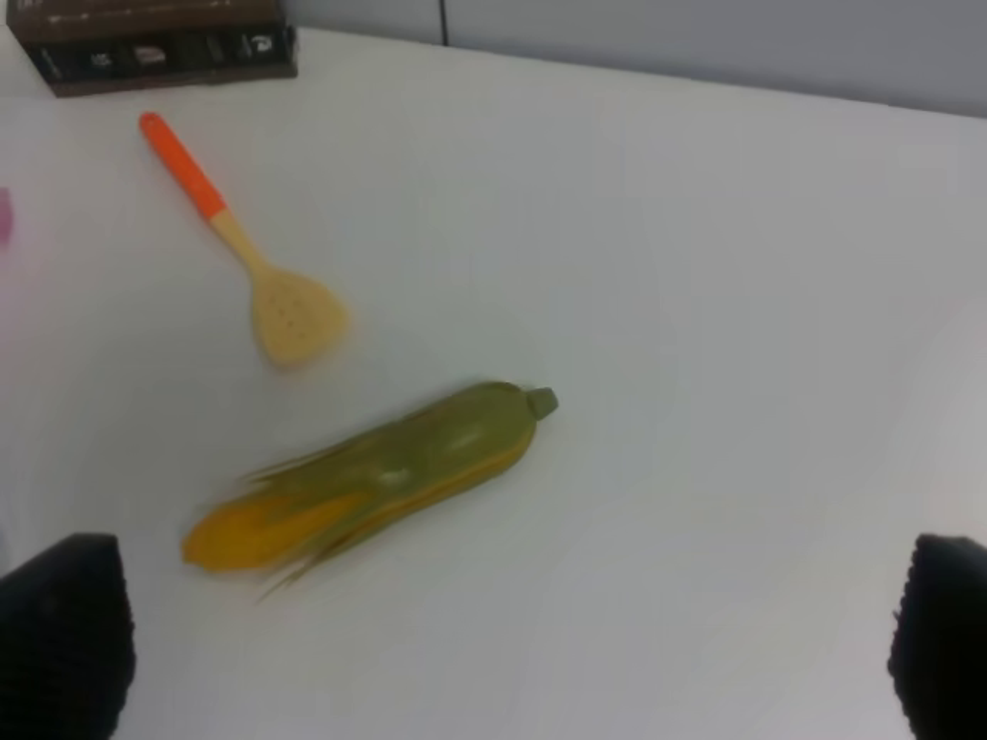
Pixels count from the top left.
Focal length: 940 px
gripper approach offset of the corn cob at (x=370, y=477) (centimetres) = 31.3
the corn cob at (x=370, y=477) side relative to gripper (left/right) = left
